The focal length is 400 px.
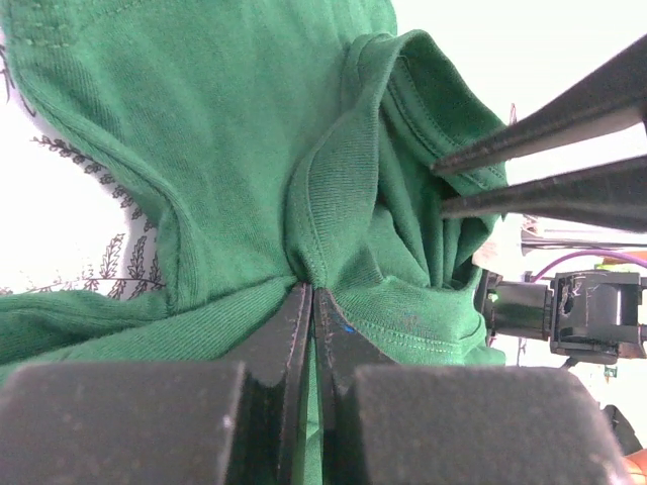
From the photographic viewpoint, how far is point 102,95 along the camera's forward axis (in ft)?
0.285

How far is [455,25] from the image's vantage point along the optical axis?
319mm

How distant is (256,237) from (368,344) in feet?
0.181

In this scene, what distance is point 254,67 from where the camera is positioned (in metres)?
0.129

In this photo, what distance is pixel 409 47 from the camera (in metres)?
0.156

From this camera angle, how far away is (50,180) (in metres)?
0.081

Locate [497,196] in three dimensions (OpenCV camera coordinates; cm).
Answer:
(6.2, -1.7, 13.4)

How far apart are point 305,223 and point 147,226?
0.178ft

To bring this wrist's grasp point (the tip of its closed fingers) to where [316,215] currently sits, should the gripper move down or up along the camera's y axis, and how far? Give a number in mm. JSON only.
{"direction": "up", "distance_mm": 29}

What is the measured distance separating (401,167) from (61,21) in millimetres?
137

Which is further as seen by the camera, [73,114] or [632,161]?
[632,161]

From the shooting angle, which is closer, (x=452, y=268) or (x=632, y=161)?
(x=632, y=161)

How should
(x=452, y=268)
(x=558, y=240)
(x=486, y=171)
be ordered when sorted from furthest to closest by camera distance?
(x=558, y=240)
(x=452, y=268)
(x=486, y=171)

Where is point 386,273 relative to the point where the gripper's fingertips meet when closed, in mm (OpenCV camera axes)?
(30, -7, 12)

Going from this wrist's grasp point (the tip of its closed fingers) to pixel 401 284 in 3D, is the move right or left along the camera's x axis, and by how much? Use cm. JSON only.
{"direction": "right", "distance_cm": 3.6}

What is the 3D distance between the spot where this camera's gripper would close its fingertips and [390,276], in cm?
3.4

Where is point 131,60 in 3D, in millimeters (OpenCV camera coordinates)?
(-44, -44, 93)

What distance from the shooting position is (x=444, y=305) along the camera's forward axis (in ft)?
0.554

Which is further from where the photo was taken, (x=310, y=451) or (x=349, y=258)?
(x=349, y=258)

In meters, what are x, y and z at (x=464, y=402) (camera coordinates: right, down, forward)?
(0.012, 0.013, 0.032)

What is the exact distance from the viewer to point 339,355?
3.26 inches

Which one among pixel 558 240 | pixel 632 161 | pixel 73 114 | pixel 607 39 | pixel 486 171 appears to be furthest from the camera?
pixel 558 240

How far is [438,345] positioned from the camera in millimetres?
159

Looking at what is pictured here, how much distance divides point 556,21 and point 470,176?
406 millimetres

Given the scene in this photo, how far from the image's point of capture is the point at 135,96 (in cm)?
9.5

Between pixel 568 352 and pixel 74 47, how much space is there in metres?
0.455

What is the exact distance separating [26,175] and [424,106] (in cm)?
14.7
